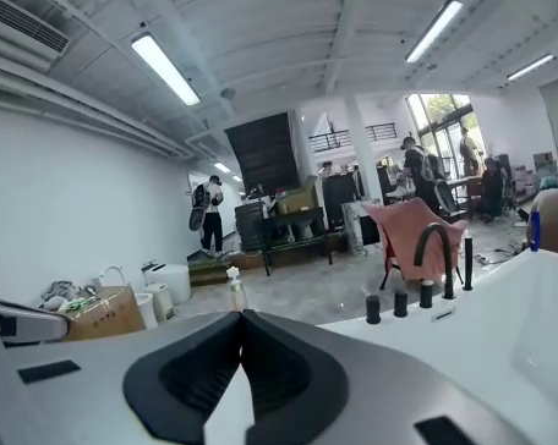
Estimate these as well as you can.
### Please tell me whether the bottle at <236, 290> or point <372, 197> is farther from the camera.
point <372, 197>

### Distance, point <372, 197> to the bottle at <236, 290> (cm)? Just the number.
306

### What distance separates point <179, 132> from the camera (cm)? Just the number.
312

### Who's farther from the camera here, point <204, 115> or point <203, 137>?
point <203, 137>

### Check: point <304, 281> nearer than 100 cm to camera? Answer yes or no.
no

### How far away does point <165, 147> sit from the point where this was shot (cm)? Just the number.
299

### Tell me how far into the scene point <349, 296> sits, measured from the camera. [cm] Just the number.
174

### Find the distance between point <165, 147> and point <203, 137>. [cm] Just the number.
83

